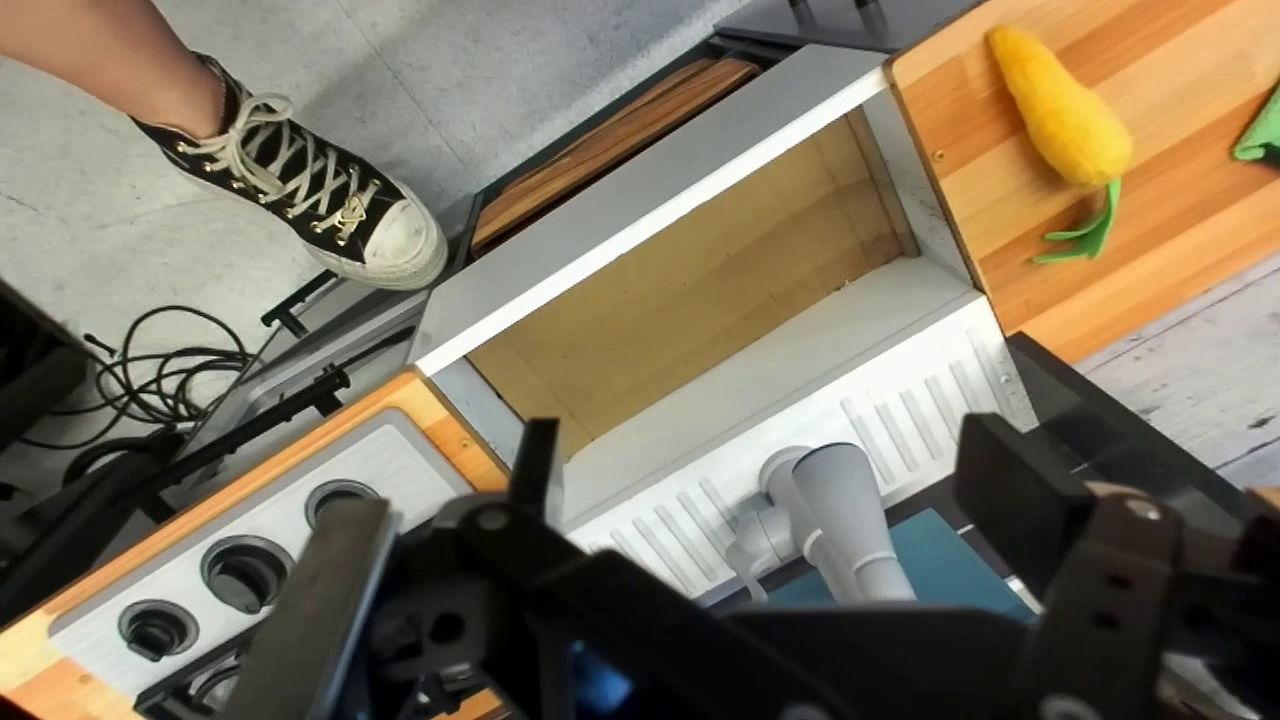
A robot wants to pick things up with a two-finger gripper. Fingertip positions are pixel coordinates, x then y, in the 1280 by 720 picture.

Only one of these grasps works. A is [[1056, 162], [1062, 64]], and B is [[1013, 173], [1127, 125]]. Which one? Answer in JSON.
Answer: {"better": "B", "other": "too_narrow"}

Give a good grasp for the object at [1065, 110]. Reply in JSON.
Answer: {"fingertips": [[1005, 145], [1093, 69]]}

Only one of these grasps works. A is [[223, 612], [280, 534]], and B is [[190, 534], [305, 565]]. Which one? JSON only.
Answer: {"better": "A", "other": "slips"}

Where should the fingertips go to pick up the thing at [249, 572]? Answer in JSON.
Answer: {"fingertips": [[199, 555], [283, 586]]}

